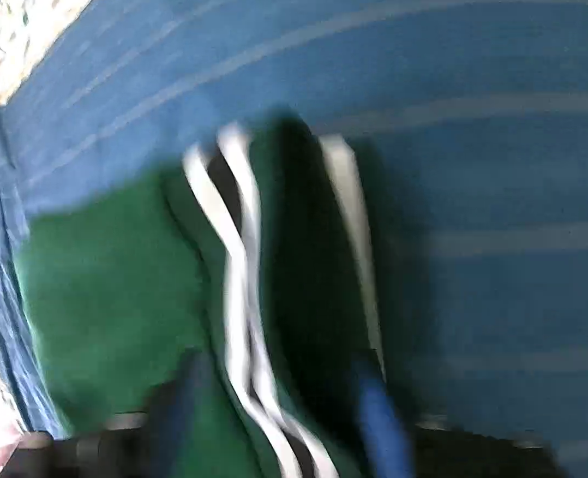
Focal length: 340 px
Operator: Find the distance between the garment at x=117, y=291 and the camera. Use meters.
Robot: 0.153 meters
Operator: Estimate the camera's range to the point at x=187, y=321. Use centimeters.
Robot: 15.0 centimeters
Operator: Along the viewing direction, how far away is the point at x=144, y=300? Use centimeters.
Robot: 15.2 centimeters
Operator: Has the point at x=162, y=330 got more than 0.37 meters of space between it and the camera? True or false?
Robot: false
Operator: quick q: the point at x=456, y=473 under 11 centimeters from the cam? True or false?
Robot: true
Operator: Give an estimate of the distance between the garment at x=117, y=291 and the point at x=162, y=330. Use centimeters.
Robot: 3.2 centimeters
